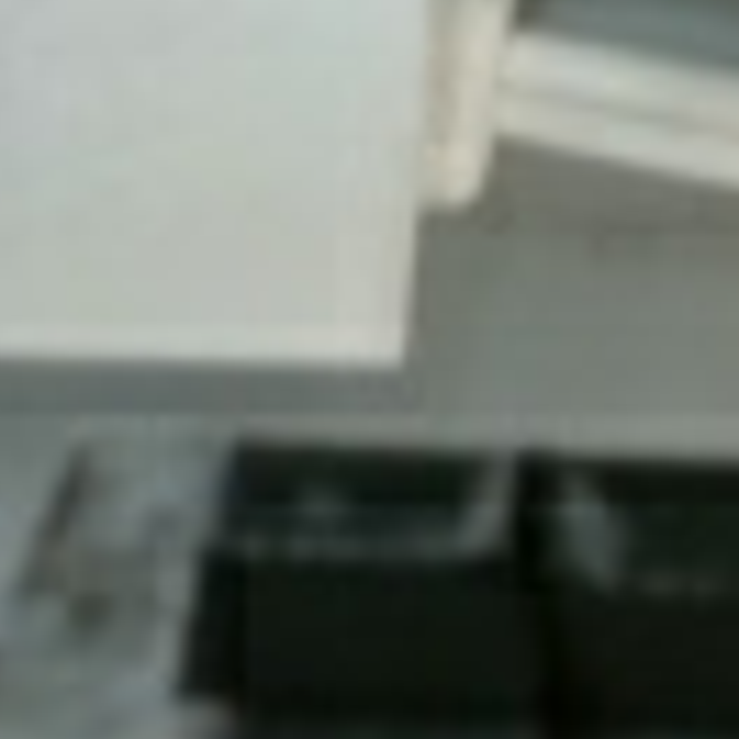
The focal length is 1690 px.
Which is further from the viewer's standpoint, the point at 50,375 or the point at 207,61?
the point at 50,375

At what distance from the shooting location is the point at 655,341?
0.408 feet

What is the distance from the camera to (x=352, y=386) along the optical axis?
130 mm

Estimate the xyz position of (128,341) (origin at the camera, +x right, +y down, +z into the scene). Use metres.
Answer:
(-0.014, -0.002, 0.099)

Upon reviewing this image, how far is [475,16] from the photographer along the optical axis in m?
0.098

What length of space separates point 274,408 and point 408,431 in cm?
1.1

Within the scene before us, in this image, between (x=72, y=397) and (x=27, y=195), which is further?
(x=72, y=397)

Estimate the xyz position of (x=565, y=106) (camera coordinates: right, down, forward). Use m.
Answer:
(0.012, -0.016, 0.103)

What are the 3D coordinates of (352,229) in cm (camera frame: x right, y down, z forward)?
(-0.1, -0.8, 9.6)

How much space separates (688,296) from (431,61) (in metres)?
0.034

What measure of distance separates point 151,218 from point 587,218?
0.124 feet

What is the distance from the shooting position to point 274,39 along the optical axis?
0.291 feet

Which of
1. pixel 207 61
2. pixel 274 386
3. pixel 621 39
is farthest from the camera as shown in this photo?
pixel 274 386

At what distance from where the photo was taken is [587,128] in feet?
0.337

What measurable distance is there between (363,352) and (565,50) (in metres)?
0.023

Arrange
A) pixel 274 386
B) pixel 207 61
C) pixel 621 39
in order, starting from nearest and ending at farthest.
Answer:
pixel 207 61 < pixel 621 39 < pixel 274 386

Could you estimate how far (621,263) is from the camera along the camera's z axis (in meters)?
0.121

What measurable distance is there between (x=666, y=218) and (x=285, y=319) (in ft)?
0.113

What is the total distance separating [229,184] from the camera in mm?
93

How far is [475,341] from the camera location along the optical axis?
4.97 inches

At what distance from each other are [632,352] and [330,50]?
0.146ft

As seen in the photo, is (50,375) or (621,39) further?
(50,375)

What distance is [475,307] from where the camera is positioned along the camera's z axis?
0.409 ft
